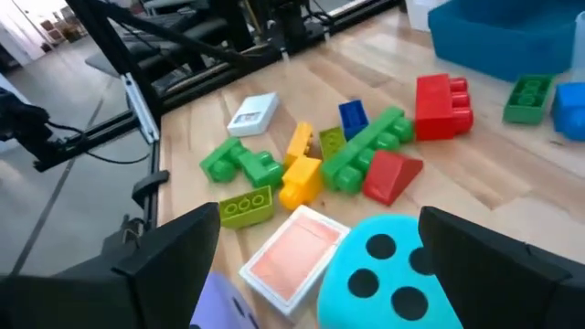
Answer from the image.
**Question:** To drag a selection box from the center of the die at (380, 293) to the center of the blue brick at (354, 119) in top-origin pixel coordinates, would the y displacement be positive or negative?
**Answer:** negative

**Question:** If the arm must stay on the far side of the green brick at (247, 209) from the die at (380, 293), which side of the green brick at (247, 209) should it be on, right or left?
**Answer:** left

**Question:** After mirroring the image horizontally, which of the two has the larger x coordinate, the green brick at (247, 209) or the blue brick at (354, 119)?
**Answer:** the green brick

